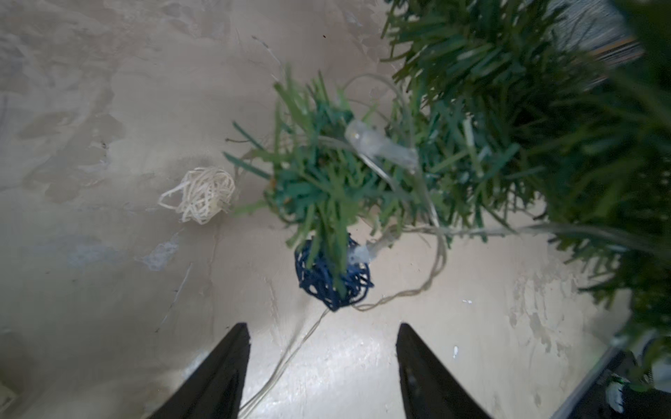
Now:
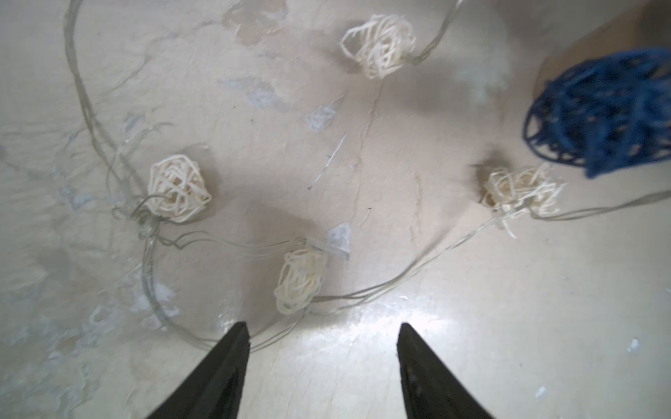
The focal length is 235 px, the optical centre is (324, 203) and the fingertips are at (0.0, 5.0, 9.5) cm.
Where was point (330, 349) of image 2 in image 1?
out of view
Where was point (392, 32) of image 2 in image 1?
[205, 189]
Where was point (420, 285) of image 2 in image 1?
[289, 379]
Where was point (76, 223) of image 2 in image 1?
out of view
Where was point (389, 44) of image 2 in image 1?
[204, 199]
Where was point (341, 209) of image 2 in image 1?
[197, 339]
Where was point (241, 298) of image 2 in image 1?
out of view
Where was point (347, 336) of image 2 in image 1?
out of view
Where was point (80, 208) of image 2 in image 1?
out of view
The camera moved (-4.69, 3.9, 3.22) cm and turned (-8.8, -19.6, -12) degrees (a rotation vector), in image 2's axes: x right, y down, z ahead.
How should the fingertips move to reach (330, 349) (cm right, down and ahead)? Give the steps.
Same point in image 1: out of view, so can't triangulate
Estimated depth ≈ 14.0 cm
Right of the camera ≈ 0.4 cm
Down from the camera ≈ 8.2 cm
Offset = (right, down, depth) − fingertips = (0.4, 8.2, 14.0) − (0.0, 5.0, 9.5) = (0.4, 3.2, 4.5) cm
Between the fingers? no
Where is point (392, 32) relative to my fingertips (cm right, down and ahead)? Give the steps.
Same point in image 1: (205, 189)
Lens distortion: small, but non-square pixels can throw off triangulation
Estimated depth ≈ 11.3 cm
Right of the camera ≈ 3.3 cm
Down from the camera ≈ -7.7 cm
Offset = (right, down, depth) − fingertips = (3.3, -7.7, 11.3) − (0.0, 5.0, 9.5) = (3.3, -12.7, 1.8) cm
Between the fingers? no
